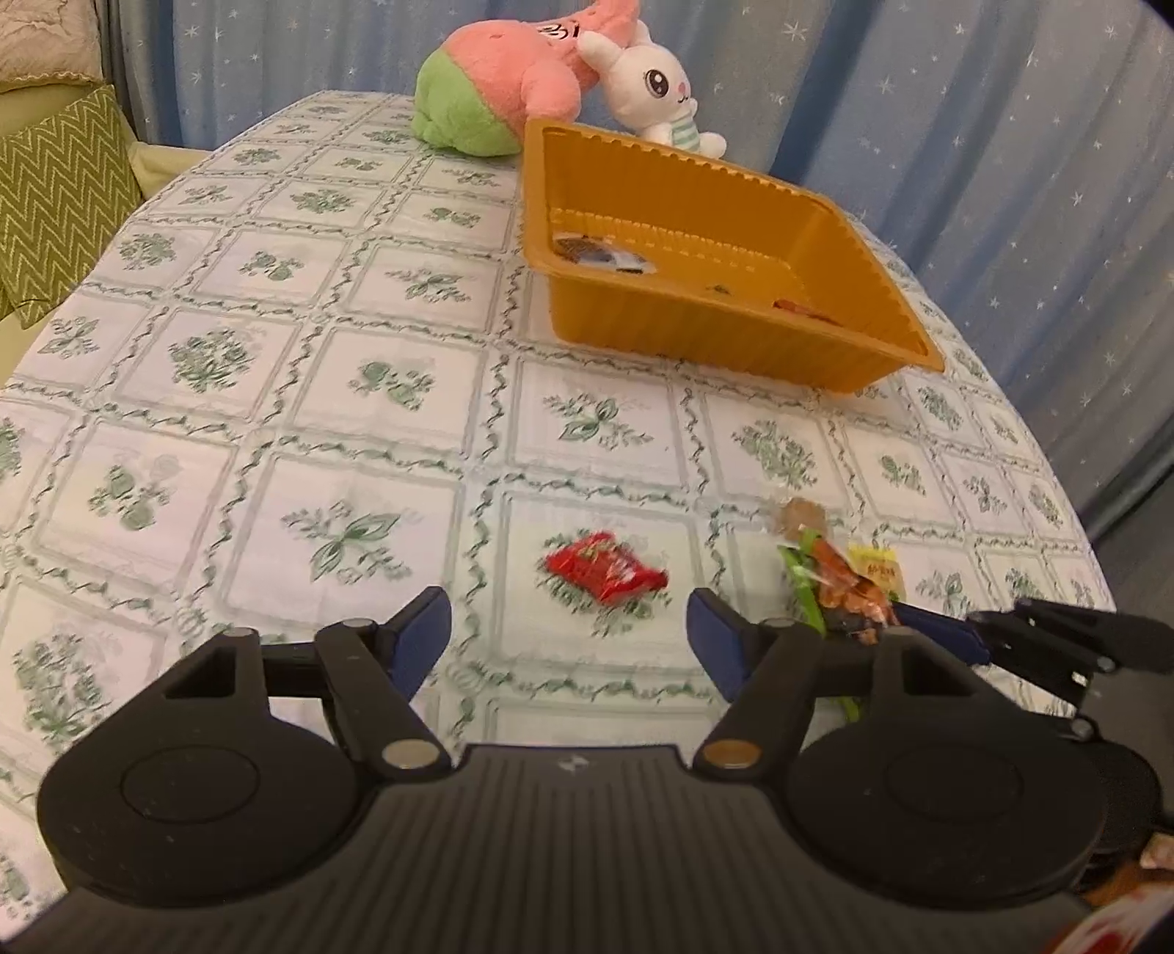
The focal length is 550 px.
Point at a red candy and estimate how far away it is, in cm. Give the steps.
Position in the image: (596, 561)
Endpoints: (592, 594), (623, 543)
Size in the image = sqrt((623 - 592)**2 + (594 - 543)**2) = 60 px
Real size ~ 2.2 cm
Depth = focal length * real size / size in the image = 550 * 2.2 / 60 = 20.2 cm
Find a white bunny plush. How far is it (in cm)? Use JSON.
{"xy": [646, 84], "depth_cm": 41.0}
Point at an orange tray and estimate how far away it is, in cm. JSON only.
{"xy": [764, 279], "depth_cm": 40.6}
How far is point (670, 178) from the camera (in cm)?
38.1
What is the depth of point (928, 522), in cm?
28.1
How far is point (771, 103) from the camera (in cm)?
57.9
